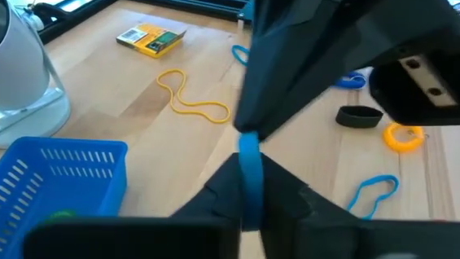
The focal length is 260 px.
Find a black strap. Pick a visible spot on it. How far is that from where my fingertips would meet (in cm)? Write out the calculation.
Where the fingertips would meet: at (245, 165), depth ~ 11.0 cm
Black strap: at (359, 116), depth ~ 33.7 cm
Forward = object depth - fingertip depth = 33.7 - 11.0 = 22.7 cm
Right of the fingertips ~ 16.7 cm
Down from the fingertips ~ -2.2 cm
Straight-line distance = sqrt(forward**2 + right**2 + down**2) = sqrt(22.7**2 + 16.7**2 + (-2.2)**2) = 28.3 cm
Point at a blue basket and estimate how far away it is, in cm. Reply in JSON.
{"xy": [54, 174], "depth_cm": 28.5}
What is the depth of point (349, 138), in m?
0.334
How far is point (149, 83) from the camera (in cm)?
40.7
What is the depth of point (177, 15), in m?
0.564
